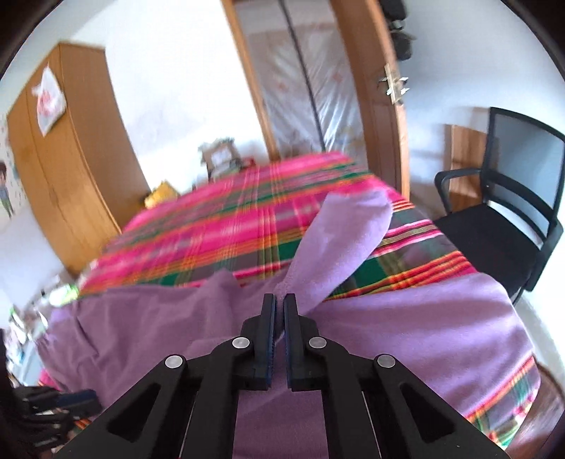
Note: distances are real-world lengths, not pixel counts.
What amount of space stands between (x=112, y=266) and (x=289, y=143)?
1.593 m

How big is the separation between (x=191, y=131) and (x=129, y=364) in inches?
58.79

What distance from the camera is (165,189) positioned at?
4.524 feet

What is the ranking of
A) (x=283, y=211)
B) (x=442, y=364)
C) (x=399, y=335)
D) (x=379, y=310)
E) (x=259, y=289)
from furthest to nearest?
(x=283, y=211) → (x=259, y=289) → (x=379, y=310) → (x=399, y=335) → (x=442, y=364)

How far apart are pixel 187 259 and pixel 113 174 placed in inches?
47.22

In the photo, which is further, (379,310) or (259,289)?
(259,289)

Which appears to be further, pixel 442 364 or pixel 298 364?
pixel 442 364

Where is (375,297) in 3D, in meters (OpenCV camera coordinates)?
(0.087, 0.051, 0.185)

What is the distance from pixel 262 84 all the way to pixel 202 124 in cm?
58.6

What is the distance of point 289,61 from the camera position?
4.169 feet

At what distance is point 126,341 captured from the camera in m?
0.193

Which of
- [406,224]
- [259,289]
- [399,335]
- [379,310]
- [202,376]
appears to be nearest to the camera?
[202,376]

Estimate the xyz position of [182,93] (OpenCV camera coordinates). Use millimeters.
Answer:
(-671, -1008, 1109)

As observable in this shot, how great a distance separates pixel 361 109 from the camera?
4.889 ft

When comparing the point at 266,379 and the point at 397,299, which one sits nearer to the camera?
the point at 266,379

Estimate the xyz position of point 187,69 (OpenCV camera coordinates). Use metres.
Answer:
(-0.634, -1.164, 1.009)

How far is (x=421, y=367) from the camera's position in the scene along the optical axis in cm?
11.8

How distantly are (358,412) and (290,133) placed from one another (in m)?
1.831

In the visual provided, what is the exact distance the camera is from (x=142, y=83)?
0.987 metres

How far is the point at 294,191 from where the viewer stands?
449 mm

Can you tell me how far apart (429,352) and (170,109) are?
5.536 ft

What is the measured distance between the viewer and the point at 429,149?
3.501ft

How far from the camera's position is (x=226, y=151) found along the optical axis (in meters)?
1.279
